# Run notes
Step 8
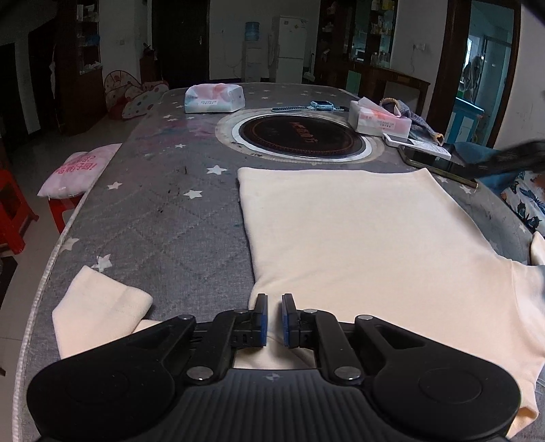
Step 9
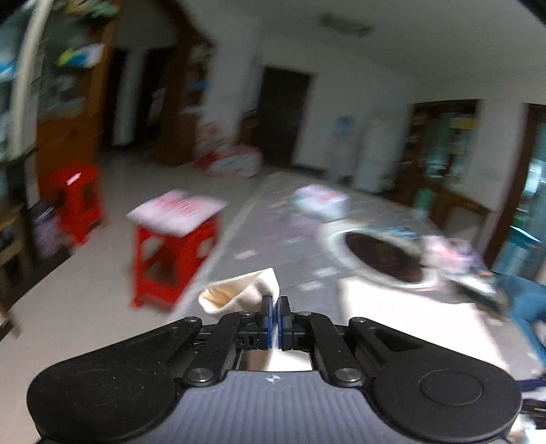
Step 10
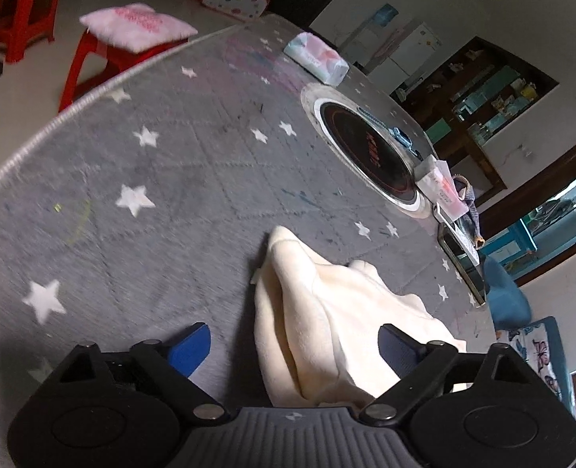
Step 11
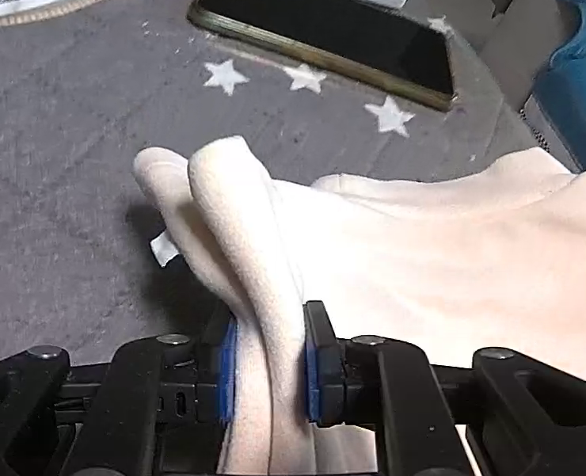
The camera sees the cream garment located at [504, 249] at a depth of 0.210 m.
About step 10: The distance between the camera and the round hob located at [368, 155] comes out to 0.479 m.
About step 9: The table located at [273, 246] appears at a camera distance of 0.483 m.
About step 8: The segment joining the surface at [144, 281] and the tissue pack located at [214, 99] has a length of 0.462 m.
